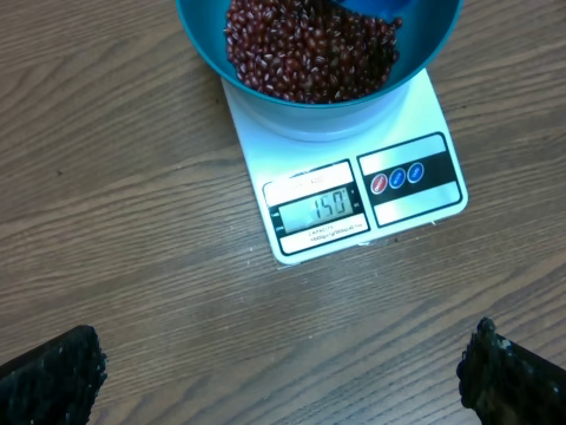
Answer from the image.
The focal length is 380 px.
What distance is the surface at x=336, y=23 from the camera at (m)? Close to 0.260 metres.
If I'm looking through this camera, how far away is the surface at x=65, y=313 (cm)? Roughly 29.5 centimetres from the viewpoint.
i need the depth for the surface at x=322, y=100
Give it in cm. I'd estimate 25.3 centimetres.
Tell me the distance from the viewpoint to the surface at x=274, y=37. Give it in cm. Estimated at 25.7 centimetres.
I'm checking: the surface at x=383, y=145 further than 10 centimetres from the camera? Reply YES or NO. YES.
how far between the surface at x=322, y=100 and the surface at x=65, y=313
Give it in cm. About 24.9 centimetres.
